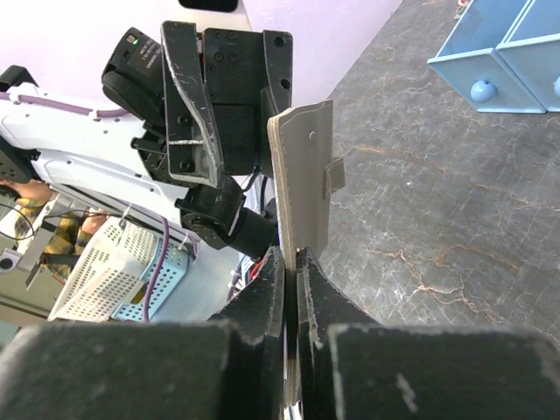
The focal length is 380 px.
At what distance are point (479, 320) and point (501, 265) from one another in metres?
0.042

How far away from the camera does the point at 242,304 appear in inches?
3.51

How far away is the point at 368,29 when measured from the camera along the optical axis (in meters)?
0.723

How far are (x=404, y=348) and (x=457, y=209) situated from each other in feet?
1.048

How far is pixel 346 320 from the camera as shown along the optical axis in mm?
78

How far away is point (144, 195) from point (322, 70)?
1.471ft

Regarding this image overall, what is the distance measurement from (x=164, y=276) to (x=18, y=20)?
541 mm

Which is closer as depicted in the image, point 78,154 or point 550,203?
point 550,203

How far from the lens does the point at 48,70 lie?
69.1 cm

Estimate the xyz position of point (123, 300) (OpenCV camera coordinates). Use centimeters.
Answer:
(-35.0, 20.3, 86.1)

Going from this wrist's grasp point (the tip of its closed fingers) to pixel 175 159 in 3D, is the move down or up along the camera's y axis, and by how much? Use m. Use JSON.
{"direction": "up", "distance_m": 0.051}

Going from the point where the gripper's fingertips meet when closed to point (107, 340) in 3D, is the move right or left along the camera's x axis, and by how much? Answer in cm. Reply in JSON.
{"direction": "left", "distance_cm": 2.0}

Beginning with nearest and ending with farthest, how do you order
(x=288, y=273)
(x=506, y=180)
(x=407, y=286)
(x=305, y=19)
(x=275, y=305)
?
(x=275, y=305), (x=288, y=273), (x=506, y=180), (x=407, y=286), (x=305, y=19)

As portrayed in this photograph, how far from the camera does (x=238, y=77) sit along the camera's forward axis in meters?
0.268

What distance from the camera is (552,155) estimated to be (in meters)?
0.269

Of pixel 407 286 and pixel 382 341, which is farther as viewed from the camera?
pixel 407 286

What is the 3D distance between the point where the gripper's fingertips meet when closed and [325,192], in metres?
0.031

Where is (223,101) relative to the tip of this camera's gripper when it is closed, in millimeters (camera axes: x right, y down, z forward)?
(-45, -93, 119)

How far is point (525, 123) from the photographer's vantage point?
0.302 meters

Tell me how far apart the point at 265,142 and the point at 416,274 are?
17.1cm

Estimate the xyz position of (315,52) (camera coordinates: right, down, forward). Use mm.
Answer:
(70, -306, 734)

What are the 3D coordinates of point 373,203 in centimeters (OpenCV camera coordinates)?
(10.5, -0.7, 42.2)

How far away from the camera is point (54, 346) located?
1.33 inches

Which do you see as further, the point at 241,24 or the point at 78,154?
the point at 78,154

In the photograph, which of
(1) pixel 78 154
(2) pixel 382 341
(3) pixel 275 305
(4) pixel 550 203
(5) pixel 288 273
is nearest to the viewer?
(2) pixel 382 341

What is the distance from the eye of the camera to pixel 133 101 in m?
0.334

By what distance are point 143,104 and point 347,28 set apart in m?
0.524
